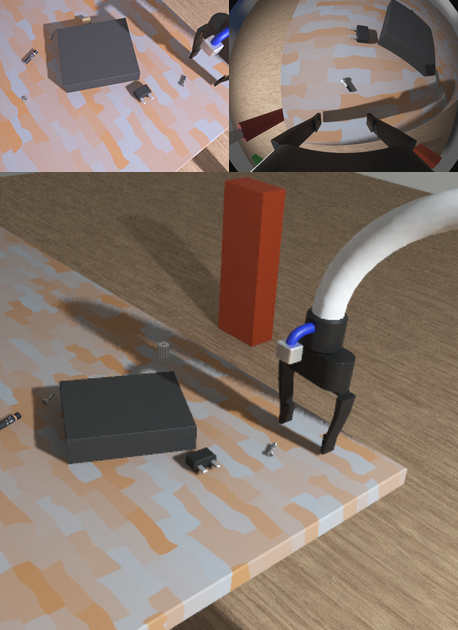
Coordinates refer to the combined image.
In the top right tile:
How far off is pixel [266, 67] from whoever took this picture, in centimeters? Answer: About 90 cm.
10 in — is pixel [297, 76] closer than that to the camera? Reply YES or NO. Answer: YES
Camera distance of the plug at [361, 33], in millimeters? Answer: 135 mm from the camera.
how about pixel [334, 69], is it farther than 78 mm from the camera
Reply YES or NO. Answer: YES
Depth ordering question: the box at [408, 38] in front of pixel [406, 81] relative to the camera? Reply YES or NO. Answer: YES
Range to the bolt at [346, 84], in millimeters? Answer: I'd estimate 144 mm.
